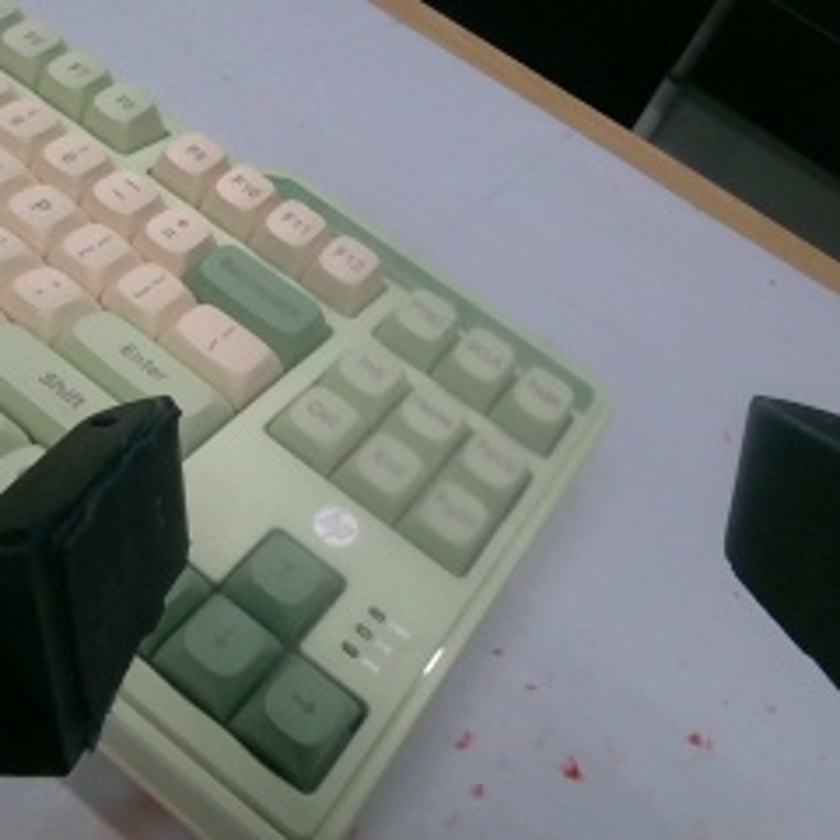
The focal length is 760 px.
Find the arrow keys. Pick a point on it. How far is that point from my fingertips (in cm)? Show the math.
Where the fingertips would meet: at (457, 464), depth ≈ 11.2 cm
Arrow keys: at (257, 645), depth ≈ 14.2 cm
Ahead = object depth - fingertip depth = 14.2 - 11.2 = 3.0 cm
Right of the fingertips ≈ -3.5 cm
Down from the fingertips ≈ 3.6 cm
Distance = √(ahead² + right² + down²) = √(3.0² + (-3.5)² + 3.6²) = 5.8 cm
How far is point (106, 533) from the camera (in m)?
0.074
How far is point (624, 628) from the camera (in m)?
0.211
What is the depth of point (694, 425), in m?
0.282
